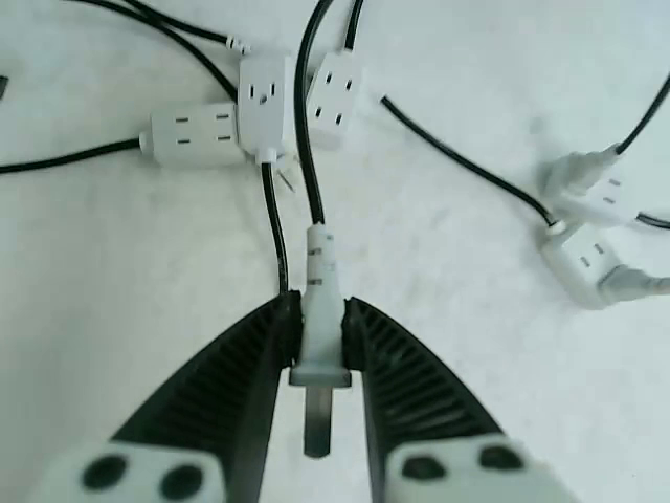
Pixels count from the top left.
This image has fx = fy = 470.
Query: What's the range from the camera to the white two-prong plug located at 319,314 in cm? Leave out the unit.
Result: 12.9
Query: What's the range from the camera to pixel 51,431 in cm? Leave out the unit.
Result: 23.9
Query: What's the range from the camera to pixel 206,308 in cm? Leave out the unit.
Result: 25.8
Query: What's the range from the camera to pixel 564,99 in cm? Leave out the unit.
Result: 30.4
